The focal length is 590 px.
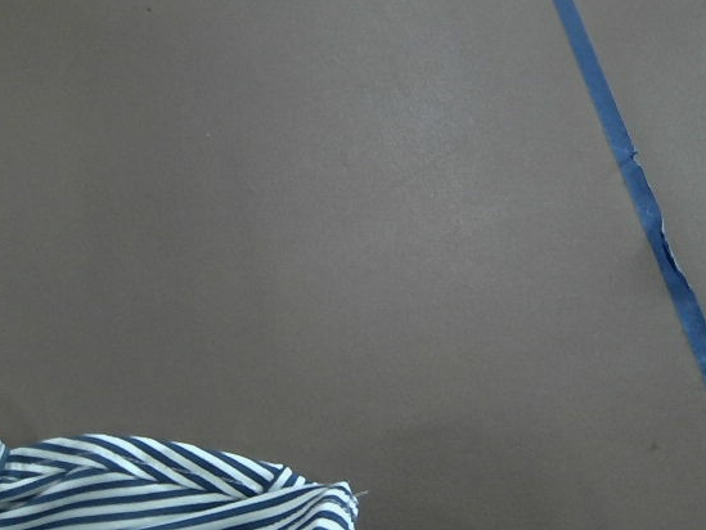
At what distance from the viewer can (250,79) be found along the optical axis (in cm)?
30.7

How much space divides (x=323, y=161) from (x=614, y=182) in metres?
0.136

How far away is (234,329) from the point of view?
0.860 ft

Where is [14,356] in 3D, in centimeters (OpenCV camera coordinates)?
(-15.0, 4.1, 26.6)

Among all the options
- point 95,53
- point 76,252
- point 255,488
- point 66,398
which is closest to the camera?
point 255,488

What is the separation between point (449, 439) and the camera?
241mm

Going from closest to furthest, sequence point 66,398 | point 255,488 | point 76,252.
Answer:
point 255,488
point 66,398
point 76,252

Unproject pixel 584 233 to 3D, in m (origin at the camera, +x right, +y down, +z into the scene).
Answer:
(0.104, -0.014, 0.266)

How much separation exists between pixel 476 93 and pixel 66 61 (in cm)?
21.7

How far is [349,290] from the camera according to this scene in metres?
0.265

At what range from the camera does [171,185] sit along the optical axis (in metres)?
0.289

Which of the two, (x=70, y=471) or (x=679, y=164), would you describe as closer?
(x=70, y=471)

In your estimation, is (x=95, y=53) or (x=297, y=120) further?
(x=95, y=53)

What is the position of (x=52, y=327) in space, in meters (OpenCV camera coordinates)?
(-0.135, 0.028, 0.269)

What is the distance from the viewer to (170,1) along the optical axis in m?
0.328

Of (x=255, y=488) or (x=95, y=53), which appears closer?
(x=255, y=488)

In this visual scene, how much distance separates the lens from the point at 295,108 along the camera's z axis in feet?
0.983

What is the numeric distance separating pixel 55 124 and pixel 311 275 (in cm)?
15.8

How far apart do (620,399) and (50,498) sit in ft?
0.762

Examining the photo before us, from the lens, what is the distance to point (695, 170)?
272 mm

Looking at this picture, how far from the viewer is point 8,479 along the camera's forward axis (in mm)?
244

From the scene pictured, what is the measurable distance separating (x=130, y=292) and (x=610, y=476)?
0.715 ft

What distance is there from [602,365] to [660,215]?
0.076 metres
